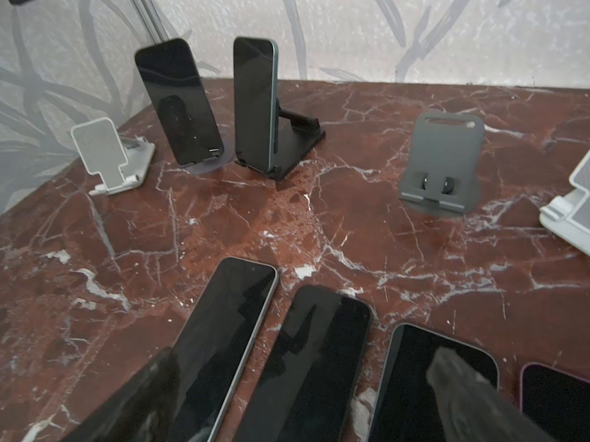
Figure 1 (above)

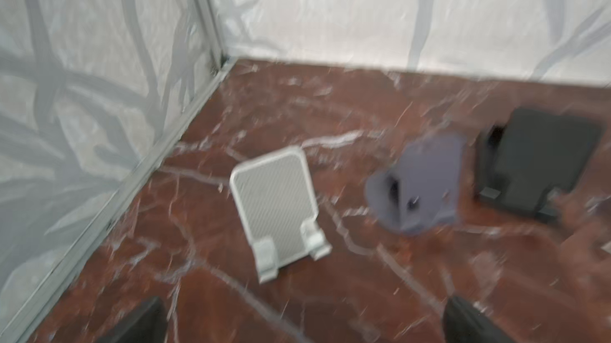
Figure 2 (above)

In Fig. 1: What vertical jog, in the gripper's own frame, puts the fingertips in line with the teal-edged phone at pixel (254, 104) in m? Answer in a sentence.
From the hand camera's perspective, the teal-edged phone at pixel (254, 104) is offset from the gripper centerline by 0.036 meters up.
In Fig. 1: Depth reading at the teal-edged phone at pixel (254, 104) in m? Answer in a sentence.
The range from the camera to the teal-edged phone at pixel (254, 104) is 0.344 meters.
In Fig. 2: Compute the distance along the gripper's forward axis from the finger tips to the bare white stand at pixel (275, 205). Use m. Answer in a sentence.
The forward offset of the bare white stand at pixel (275, 205) from the gripper's fingertips along the tool axis is 0.139 meters.
